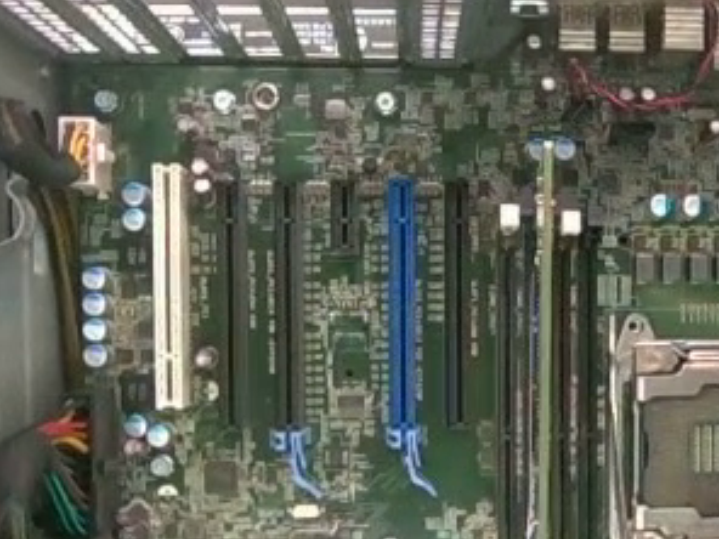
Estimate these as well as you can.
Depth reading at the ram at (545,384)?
345 millimetres

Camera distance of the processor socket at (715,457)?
345 millimetres

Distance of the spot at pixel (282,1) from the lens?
292 millimetres

